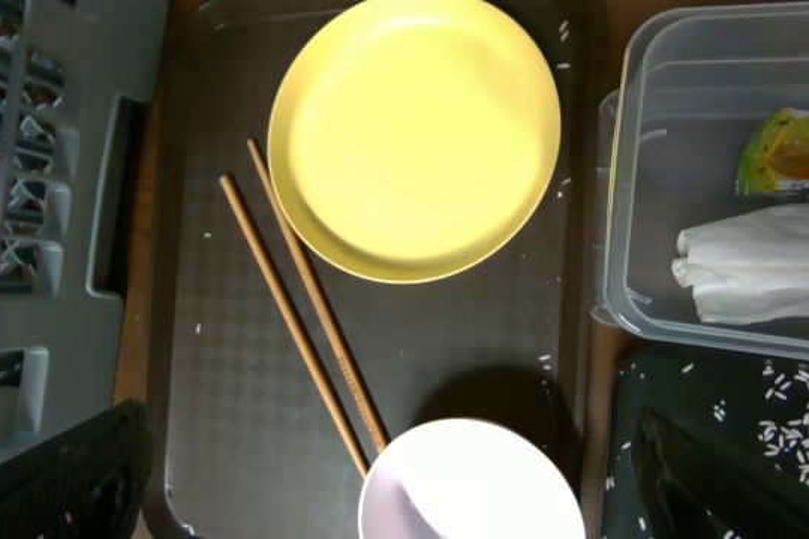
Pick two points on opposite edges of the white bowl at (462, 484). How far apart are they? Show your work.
Actual size ≈ 10.8 cm
Opposite edges: (366, 479), (564, 479)
Size in the image = 564 - 366 = 198 px
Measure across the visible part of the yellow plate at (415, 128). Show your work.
Actual size ≈ 18.6 cm
Opposite edges: (268, 141), (559, 141)
Size in the image = 559 - 268 = 291 px
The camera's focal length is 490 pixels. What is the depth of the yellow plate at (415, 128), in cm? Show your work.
Depth = focal length × actual size / size in the image = 490 × 18.6 / 291 = 31.3 cm
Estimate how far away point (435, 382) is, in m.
0.309
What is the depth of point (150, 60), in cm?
37.1
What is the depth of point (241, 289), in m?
0.347
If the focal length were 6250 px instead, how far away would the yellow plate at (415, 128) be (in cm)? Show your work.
Depth = focal length × actual size / size in the image = 6250 × 18.6 / 291 = 399.5 cm
